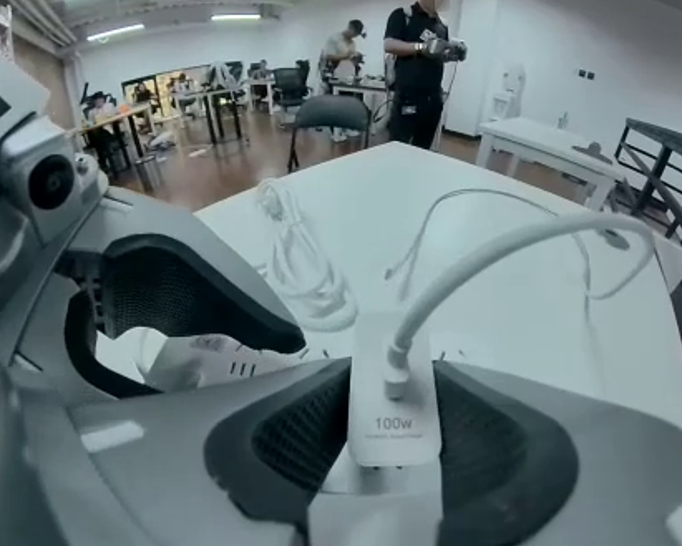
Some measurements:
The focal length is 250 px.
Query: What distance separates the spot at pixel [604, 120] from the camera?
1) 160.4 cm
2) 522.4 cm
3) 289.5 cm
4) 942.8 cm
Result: 1
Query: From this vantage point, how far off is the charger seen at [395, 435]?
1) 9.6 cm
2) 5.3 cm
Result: 1
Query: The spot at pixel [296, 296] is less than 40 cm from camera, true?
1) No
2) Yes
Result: 2
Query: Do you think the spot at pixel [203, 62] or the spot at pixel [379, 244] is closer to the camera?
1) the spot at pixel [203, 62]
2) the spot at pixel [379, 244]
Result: 2
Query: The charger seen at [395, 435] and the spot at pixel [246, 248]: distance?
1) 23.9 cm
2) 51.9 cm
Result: 1
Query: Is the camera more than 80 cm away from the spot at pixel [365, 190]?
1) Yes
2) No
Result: 2
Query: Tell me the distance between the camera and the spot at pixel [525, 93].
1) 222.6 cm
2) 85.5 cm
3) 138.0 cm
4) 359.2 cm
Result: 1
